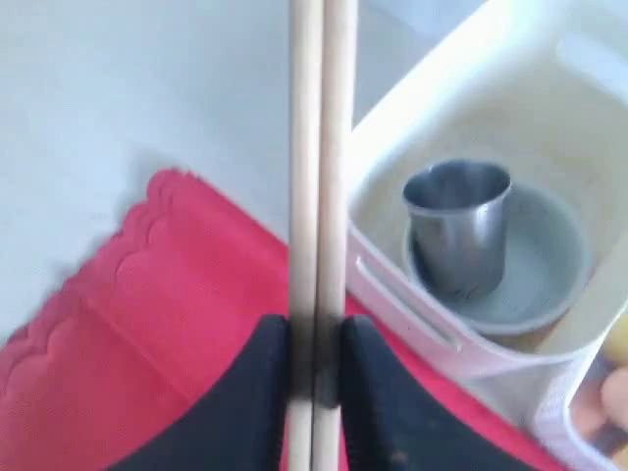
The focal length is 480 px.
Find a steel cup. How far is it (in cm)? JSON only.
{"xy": [460, 230], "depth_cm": 33.3}
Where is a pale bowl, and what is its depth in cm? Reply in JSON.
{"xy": [550, 286], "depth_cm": 36.7}
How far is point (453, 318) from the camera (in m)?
0.263
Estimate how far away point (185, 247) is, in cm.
41.3
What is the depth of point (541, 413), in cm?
32.7
